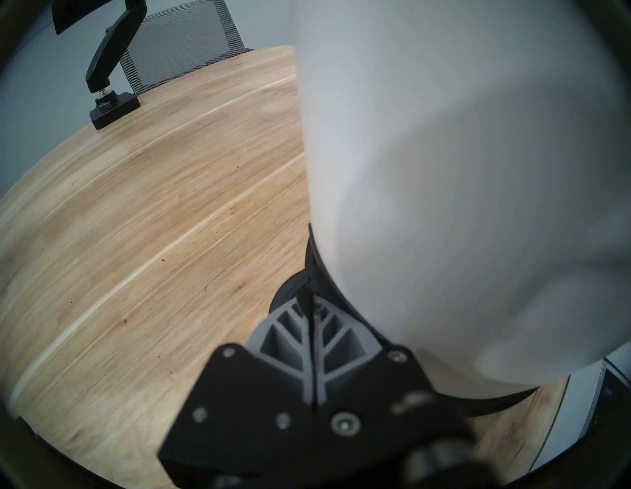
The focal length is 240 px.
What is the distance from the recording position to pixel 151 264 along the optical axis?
17.0 centimetres

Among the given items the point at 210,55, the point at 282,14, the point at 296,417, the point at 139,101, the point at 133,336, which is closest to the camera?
the point at 296,417

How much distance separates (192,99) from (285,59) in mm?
249

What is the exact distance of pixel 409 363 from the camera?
6.6 cm

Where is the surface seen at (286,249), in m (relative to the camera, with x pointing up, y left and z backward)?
(-0.007, 0.018, -0.169)

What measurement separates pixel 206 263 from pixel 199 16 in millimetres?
1005

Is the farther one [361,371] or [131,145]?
[131,145]

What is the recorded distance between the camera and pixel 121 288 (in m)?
0.158

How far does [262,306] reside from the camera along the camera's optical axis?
0.144m

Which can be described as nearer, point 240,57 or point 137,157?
point 137,157

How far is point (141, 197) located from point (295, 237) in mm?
170

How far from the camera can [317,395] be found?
0.061 meters

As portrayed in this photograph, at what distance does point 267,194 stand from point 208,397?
0.172 meters

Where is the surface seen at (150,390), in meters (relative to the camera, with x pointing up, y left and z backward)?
(-0.084, 0.090, -0.115)

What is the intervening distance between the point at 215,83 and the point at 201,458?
55.1 centimetres

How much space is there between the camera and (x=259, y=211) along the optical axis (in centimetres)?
19.5

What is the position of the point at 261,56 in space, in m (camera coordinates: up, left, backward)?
(0.454, 0.124, -0.542)

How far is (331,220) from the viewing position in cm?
7.7

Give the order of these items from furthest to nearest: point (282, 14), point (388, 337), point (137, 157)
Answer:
point (282, 14)
point (137, 157)
point (388, 337)

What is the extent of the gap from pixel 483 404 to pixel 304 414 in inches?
3.72

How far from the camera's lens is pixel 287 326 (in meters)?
0.089

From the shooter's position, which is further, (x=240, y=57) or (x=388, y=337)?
(x=240, y=57)

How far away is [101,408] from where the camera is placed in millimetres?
107
